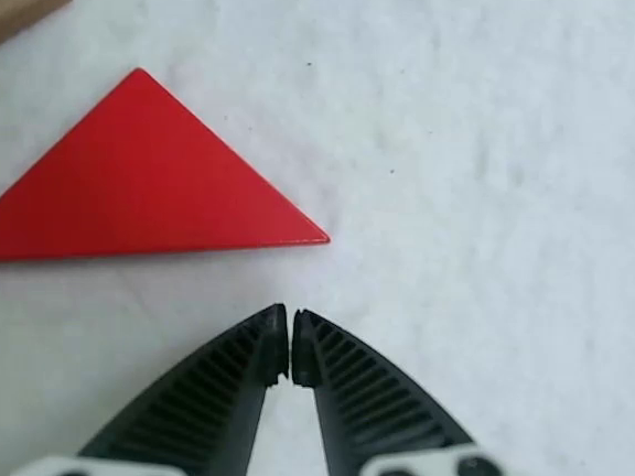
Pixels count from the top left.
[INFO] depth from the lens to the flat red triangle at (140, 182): 12.8 centimetres.
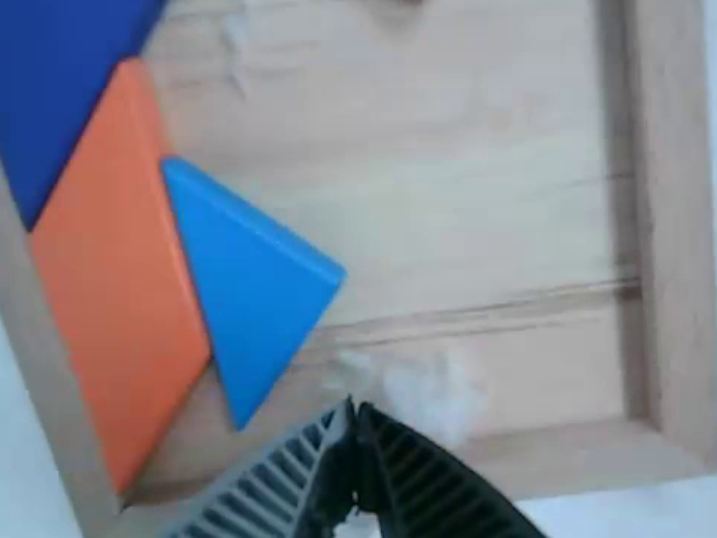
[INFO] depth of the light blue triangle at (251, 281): 11.1 centimetres.
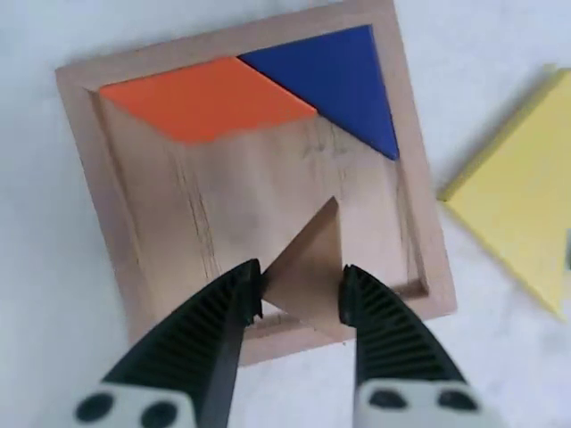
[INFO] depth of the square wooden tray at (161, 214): 16.9 centimetres.
